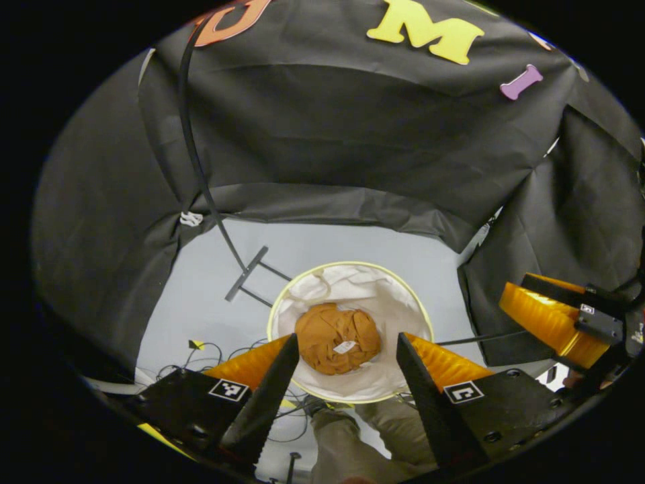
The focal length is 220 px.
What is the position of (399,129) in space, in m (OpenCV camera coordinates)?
(0.255, -0.457, 0.628)

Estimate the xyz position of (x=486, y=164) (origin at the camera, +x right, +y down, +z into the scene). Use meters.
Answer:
(0.601, -0.344, 0.586)

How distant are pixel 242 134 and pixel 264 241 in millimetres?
605

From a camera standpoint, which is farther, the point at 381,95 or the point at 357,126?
the point at 357,126

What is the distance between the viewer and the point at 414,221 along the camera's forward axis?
101.2cm

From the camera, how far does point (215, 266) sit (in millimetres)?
925

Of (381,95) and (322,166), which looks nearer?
(381,95)

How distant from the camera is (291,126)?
0.663 metres

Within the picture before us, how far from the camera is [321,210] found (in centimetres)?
110.5

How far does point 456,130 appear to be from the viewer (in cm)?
54.0

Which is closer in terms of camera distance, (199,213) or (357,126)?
(357,126)

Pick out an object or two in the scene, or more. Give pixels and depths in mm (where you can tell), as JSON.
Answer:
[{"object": "clothes", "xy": [337, 338]}, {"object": "pale floor", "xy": [206, 282], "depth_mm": 874}, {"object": "laundry hamper", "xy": [394, 296]}]

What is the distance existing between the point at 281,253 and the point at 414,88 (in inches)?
38.44

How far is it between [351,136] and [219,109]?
50.7 centimetres

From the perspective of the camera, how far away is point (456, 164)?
2.146 feet

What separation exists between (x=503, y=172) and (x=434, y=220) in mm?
459

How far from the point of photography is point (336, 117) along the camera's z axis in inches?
24.81

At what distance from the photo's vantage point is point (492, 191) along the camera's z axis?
2.123 ft
